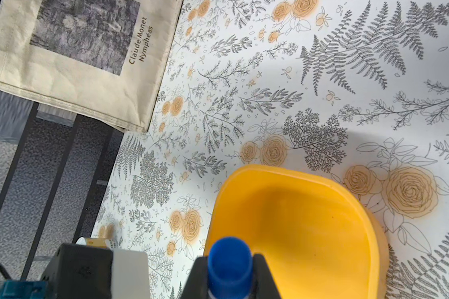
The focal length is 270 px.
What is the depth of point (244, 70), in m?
0.419
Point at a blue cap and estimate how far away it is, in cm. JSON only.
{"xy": [228, 254], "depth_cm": 8.1}
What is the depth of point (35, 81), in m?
0.513
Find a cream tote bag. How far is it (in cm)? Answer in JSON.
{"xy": [89, 7], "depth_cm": 55.0}
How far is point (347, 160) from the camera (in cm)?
27.0
